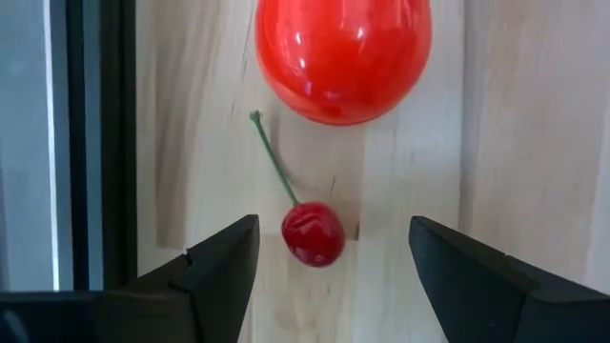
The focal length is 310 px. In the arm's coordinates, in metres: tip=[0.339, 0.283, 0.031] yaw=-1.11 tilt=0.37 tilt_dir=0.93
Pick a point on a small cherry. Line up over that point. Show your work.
Small cherry: pixel (313, 234)
Spot straight below the gripper: (336, 227)
Error right in the picture: about -0.009 m
Error up in the picture: about -0.002 m
Picture right, in the arm's axes = (cos(yaw), sin(yaw)) = (cos(-1.11), sin(-1.11)) = (0.445, -0.896)
Picture up, in the arm's axes = (-sin(yaw), cos(yaw)) = (0.896, 0.445)
Move = error right * picture right + error up * picture up = -0.009 * (0.445, -0.896) + (-0.002) * (0.896, 0.445) = (-0.006, 0.007) m
Goal = tip + move = (0.339, 0.283) + (-0.006, 0.007) = (0.333, 0.290) m
Distance to move = sqrt((-0.006)^2 + 0.007^2) = 0.009 m
Already lined up (within 0.02 m)? 0.009 < 0.02, so yes
